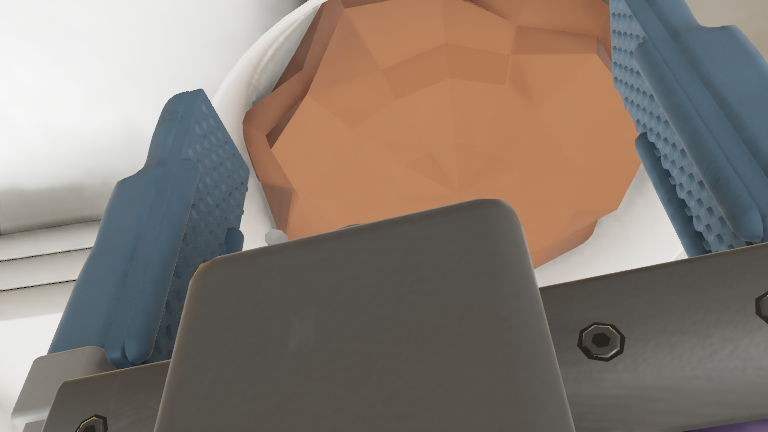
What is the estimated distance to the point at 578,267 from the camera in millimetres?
461

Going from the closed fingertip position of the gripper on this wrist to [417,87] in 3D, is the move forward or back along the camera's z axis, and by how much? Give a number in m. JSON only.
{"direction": "forward", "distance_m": 0.176}

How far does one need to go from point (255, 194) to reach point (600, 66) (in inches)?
8.75

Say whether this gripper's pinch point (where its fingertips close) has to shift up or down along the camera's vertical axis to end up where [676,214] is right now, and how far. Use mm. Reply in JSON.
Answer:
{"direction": "down", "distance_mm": 32}

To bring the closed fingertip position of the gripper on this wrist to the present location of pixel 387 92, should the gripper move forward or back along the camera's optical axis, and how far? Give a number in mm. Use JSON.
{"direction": "forward", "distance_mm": 180}

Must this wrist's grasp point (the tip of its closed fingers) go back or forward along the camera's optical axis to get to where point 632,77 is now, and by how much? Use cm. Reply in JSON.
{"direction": "back", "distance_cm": 2.1}

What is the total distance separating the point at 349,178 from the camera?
37.7cm

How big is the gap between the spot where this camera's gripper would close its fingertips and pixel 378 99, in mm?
184

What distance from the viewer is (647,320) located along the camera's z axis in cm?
6.8

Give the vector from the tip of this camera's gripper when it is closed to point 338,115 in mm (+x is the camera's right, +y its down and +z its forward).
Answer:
(-30, -22, 189)

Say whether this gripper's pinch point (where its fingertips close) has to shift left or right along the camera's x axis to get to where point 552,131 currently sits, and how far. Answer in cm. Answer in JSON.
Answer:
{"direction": "right", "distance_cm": 8.8}

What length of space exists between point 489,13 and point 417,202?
4.60 inches

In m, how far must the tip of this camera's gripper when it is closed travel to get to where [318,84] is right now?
0.190

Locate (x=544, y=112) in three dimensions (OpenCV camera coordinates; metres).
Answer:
(0.087, -0.056, 0.350)

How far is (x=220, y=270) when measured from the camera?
2.32 inches

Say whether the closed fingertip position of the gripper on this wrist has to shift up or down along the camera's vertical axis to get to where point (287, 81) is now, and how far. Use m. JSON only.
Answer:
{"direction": "up", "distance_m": 0.043}

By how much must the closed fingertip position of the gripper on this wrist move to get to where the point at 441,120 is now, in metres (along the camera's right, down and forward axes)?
(0.025, -0.019, 0.186)

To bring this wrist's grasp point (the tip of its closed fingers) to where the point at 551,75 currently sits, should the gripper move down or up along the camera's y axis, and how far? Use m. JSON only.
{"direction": "up", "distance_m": 0.042}

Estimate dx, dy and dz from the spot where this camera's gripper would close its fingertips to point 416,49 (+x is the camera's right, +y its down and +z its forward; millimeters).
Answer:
(11, -53, 172)

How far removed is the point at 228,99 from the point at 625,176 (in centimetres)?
23.5
